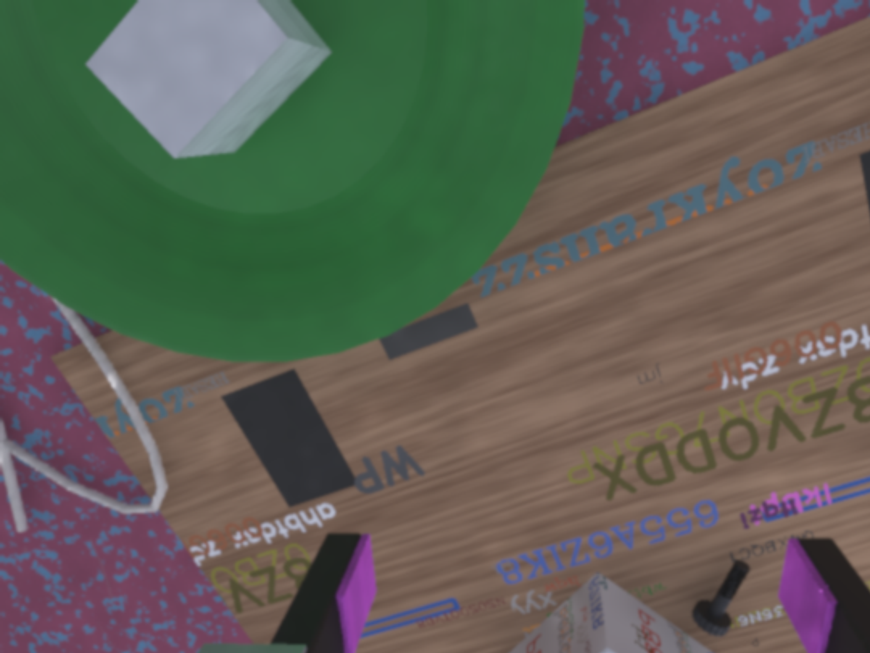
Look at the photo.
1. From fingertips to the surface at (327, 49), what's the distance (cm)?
Distance from the claw tips to the surface at (327, 49) is estimated at 15.1 centimetres.
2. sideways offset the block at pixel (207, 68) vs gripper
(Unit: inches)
Centering the tool tip on the block at pixel (207, 68) calls for a sideways translation of 3.4 inches left.
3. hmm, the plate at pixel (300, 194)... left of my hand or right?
Relative to the end effector, the plate at pixel (300, 194) falls on the left.
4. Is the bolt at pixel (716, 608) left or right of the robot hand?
To reach the bolt at pixel (716, 608), the hand has to go right.
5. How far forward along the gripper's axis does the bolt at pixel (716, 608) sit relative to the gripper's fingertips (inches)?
Projected onto the approach axis, the distance from the fingertips to the bolt at pixel (716, 608) comes to 2.6 inches.
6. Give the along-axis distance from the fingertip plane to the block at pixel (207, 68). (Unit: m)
For the fingertips to be even with the block at pixel (207, 68), the arm must advance 0.037 metres.
